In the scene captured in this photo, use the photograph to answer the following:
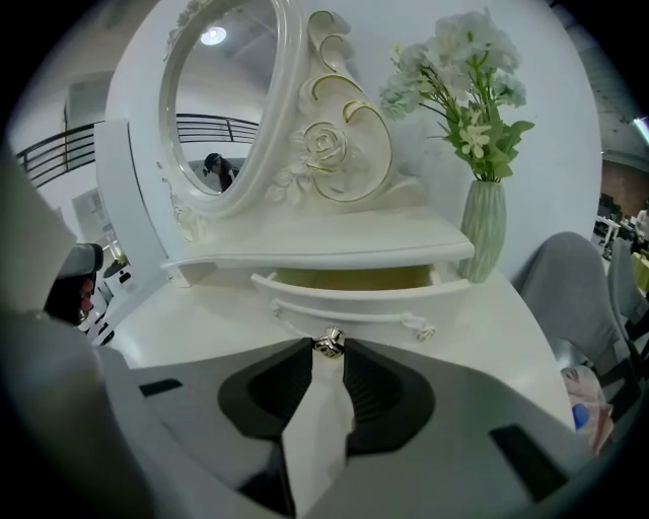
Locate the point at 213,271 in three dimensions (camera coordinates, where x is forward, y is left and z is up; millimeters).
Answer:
(387, 330, -27)

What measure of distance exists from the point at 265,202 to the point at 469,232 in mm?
315

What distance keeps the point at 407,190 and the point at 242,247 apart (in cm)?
23.3

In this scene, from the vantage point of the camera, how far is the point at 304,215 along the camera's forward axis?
0.248 meters

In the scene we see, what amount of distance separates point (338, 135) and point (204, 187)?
38.8 cm

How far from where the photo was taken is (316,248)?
127 mm

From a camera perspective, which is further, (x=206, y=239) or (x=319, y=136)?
(x=206, y=239)

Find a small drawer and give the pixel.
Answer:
(356, 292)

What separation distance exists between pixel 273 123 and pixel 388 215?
0.211 meters

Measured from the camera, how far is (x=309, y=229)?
19.6 cm

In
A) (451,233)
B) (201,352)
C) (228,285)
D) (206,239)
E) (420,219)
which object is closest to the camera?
(451,233)

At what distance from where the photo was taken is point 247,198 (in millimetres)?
259

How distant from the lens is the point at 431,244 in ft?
0.297

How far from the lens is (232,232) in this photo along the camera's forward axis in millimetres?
326

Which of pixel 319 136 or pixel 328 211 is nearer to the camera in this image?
pixel 319 136

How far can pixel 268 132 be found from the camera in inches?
7.08

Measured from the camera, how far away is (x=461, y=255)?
83 mm

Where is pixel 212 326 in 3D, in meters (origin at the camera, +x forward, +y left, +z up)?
(0.208, 0.189, -0.108)
